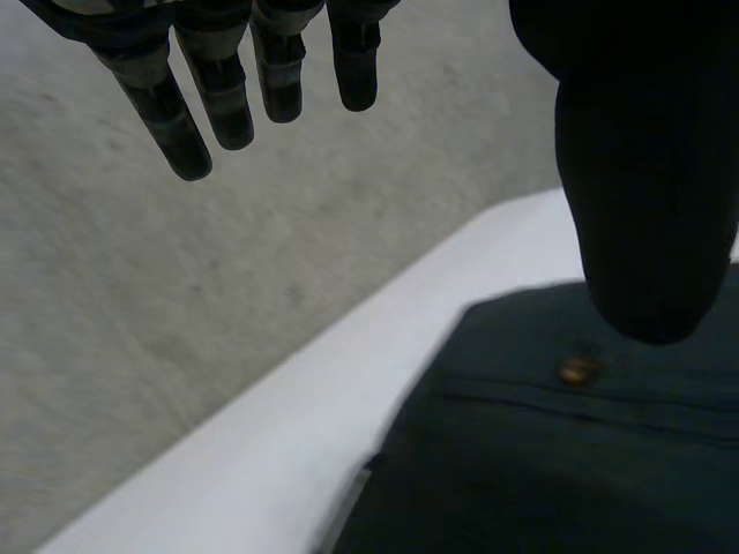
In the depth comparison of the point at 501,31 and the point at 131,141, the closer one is the point at 131,141.
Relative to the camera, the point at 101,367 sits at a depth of 52.8 centimetres.
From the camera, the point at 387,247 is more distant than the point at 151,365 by 20.1 centimetres.
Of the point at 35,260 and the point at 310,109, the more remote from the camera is the point at 310,109.
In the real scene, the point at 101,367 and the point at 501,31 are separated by 96.4 centimetres, point to point.
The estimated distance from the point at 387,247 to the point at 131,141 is 39.9 centimetres.
